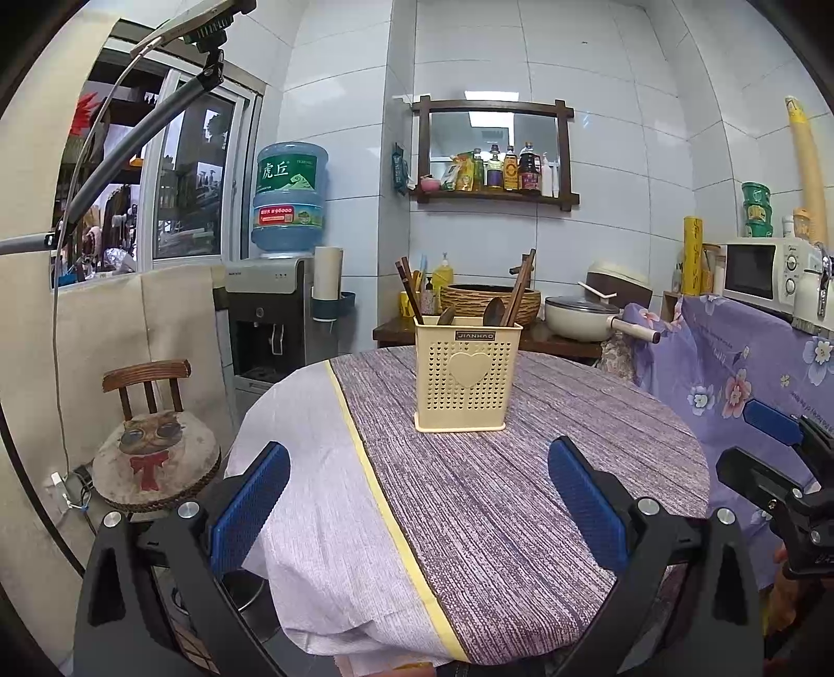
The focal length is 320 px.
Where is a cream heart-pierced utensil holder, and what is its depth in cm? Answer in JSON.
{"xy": [464, 360], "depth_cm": 41.1}
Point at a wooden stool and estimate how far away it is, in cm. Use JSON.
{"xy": [157, 459], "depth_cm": 43.4}
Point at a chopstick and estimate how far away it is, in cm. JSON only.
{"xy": [404, 276], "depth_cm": 43.0}
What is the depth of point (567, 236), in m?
1.272
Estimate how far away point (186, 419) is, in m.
0.596
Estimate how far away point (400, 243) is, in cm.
132.2
